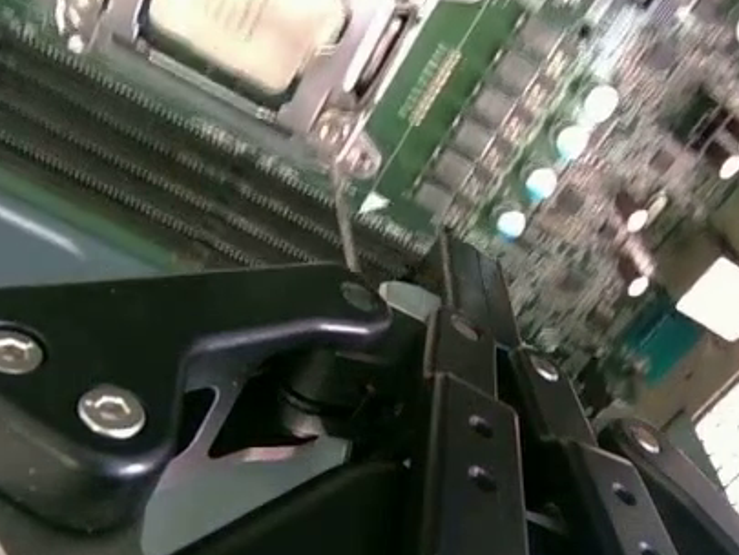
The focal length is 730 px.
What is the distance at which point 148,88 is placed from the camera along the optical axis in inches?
7.94

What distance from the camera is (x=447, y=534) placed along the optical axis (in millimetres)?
70

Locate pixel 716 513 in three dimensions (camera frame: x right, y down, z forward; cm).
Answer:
(5.0, 3.4, 9.9)

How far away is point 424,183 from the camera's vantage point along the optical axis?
20.5cm

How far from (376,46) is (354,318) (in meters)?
0.105

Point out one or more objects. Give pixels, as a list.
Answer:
- thin metal socket lever (349, 236)

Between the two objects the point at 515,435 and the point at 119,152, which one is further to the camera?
the point at 119,152

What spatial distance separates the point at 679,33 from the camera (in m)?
0.188

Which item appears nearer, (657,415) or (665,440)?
(665,440)

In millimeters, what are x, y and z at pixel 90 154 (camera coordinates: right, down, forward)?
(-79, -35, 211)

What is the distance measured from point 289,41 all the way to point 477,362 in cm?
11.3

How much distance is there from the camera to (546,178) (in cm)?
20.0

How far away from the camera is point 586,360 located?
0.781 ft

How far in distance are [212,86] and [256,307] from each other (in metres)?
0.116

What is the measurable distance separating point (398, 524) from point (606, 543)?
0.078ft

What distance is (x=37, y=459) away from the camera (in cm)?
6.7

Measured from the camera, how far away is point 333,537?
0.073 meters

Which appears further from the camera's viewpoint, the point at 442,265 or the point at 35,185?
the point at 35,185
